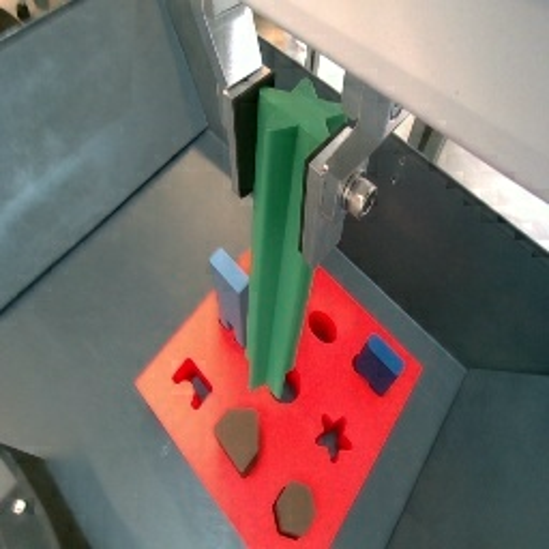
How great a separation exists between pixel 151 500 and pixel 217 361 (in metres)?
0.135

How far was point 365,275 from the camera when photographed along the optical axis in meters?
0.485

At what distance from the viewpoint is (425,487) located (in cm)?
36.4

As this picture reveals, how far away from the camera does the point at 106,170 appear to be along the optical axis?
50.6 centimetres

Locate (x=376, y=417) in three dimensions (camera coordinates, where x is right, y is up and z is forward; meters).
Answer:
(0.116, -0.115, 0.358)

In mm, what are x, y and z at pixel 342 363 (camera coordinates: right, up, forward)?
(84, -76, 380)

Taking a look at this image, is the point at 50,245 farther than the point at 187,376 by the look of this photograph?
Yes

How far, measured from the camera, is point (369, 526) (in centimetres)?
36.0

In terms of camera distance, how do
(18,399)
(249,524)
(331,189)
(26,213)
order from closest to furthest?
(331,189) → (249,524) → (18,399) → (26,213)

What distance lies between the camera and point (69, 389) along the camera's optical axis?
0.412 metres

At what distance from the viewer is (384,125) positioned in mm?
97

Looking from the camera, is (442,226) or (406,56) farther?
(442,226)

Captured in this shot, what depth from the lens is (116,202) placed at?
516 mm

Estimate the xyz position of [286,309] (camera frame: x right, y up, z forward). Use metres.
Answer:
(0.009, -0.014, 0.176)

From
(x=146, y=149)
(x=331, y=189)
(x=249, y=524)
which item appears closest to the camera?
(x=331, y=189)

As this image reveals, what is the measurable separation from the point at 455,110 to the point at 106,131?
21.24 inches

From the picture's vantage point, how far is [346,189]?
10.5 centimetres

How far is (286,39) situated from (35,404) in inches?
30.95

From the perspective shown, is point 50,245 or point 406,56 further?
point 50,245

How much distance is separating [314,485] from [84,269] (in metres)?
0.379

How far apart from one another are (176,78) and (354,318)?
1.364 ft

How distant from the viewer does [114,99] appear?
1.671 feet

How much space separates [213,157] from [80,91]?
0.676ft
